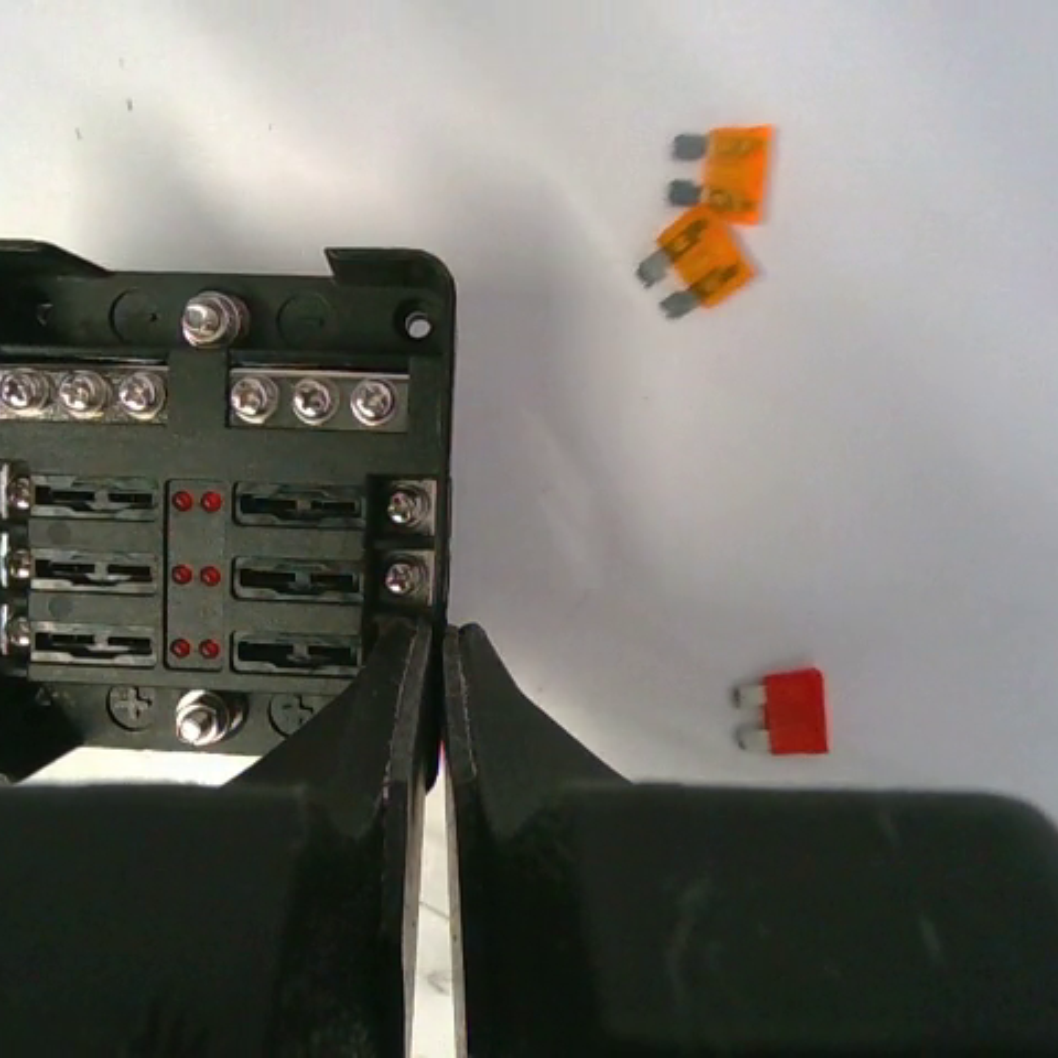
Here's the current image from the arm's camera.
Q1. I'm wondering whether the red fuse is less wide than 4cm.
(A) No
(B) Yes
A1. B

